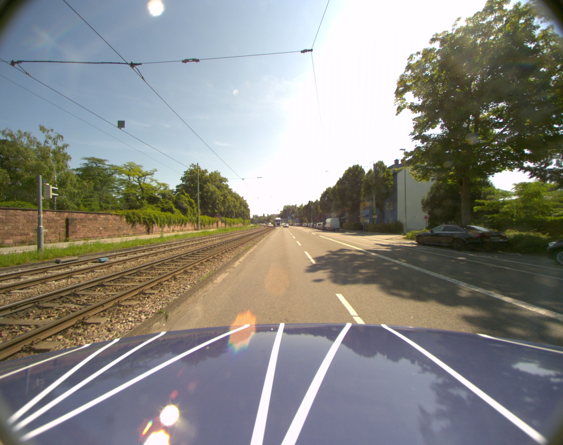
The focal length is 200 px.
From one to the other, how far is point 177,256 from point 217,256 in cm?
219

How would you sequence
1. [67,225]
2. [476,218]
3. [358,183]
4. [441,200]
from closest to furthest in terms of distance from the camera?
[67,225] → [476,218] → [441,200] → [358,183]

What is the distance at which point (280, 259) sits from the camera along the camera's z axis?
8.88m

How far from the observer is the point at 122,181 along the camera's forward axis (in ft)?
125

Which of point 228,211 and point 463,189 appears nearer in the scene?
point 463,189

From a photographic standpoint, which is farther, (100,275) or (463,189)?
(463,189)

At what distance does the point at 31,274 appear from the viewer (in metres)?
6.11

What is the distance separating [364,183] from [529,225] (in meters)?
20.7

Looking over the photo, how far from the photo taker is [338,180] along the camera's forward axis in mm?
42913

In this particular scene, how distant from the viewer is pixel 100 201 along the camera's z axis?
176ft

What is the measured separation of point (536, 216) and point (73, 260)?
27.6 m

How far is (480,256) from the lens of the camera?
9721 mm

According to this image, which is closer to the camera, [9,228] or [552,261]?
[552,261]

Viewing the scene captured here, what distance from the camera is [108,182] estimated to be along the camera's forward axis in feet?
197

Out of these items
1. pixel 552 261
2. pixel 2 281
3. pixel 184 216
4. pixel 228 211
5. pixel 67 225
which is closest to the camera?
pixel 2 281

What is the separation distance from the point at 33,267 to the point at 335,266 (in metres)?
10.5

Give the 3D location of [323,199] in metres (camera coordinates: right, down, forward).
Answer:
(12.63, -7.94, 61.86)

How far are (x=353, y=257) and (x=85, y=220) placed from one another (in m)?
18.6

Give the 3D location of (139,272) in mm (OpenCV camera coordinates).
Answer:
(-4713, 1554, 6498)

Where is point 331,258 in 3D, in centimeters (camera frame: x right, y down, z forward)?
(222, 150, 894)

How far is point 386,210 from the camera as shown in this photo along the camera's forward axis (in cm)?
3431

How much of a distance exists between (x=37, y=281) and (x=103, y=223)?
482 inches

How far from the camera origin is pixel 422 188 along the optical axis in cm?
3061
